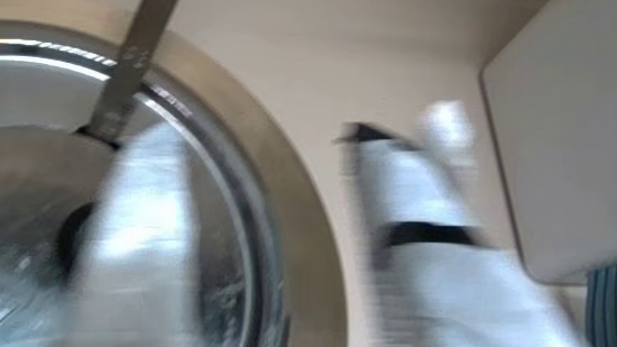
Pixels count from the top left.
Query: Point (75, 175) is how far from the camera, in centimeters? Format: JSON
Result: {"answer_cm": 32.3}
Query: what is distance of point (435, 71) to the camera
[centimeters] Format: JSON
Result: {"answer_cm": 45.6}
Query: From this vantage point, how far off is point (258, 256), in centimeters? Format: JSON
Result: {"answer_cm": 35.2}
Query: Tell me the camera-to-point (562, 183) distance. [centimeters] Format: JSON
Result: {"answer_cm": 40.1}
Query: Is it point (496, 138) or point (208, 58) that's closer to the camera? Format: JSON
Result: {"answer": "point (208, 58)"}
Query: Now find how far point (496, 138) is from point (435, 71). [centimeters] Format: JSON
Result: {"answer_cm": 5.4}
